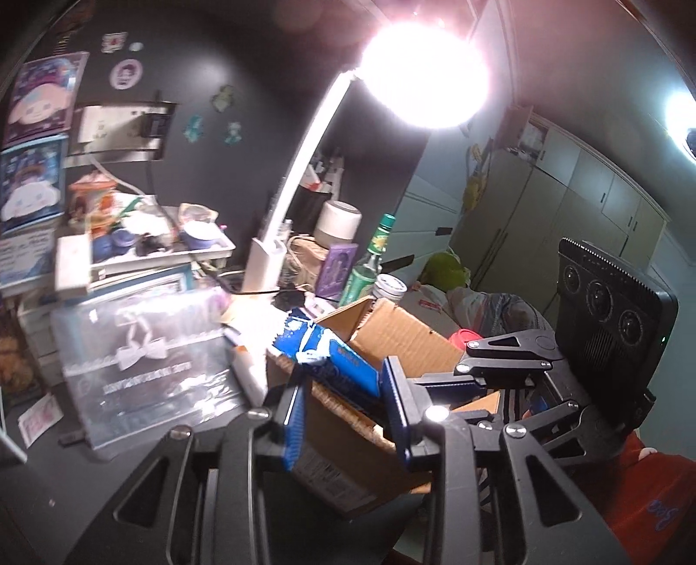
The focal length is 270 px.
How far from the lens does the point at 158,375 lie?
246 millimetres

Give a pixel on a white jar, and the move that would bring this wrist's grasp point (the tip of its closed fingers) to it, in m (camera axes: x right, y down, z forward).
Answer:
(389, 285), offset (0.095, -0.054, 0.461)

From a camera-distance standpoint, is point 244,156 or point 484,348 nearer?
point 484,348

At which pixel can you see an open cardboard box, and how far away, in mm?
(405, 337), 318 mm

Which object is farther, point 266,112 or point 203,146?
point 266,112

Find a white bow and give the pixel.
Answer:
(144, 357)

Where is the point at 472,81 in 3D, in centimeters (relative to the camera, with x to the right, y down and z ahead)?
(15.9, -27.0, 23.0)

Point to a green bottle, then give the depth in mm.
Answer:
(370, 261), 484 mm

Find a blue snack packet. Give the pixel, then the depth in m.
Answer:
(335, 361), 0.103 m

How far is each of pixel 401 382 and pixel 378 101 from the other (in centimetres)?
64.0

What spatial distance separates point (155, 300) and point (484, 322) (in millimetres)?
1308

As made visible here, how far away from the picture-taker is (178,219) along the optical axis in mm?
318

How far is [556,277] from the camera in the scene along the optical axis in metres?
2.04

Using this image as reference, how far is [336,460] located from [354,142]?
0.64 meters

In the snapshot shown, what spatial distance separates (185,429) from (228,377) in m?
0.29

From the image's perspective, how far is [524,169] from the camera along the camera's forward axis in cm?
201.5

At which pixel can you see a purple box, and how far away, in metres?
(335, 270), 0.590 metres

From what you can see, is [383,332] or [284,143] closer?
[383,332]

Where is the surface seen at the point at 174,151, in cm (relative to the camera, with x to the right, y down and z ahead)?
(-28.8, -23.7, 32.8)

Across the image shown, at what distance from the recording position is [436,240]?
1.52 metres

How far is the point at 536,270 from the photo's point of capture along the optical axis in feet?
7.11

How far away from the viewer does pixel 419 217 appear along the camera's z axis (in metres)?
1.08

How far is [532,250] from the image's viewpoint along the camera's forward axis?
7.074 ft
